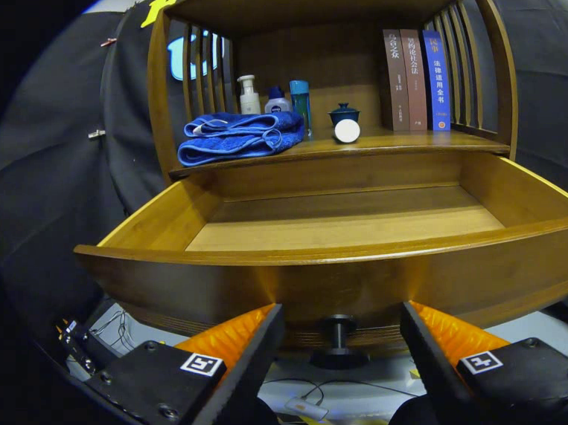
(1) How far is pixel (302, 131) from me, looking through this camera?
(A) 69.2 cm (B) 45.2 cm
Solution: (B) 45.2 cm
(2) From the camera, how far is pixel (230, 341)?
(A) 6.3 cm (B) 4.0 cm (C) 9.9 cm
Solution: (C) 9.9 cm
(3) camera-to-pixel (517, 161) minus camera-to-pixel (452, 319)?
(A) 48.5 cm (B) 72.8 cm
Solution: (A) 48.5 cm
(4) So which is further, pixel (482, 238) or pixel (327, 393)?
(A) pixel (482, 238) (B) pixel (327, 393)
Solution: (B) pixel (327, 393)
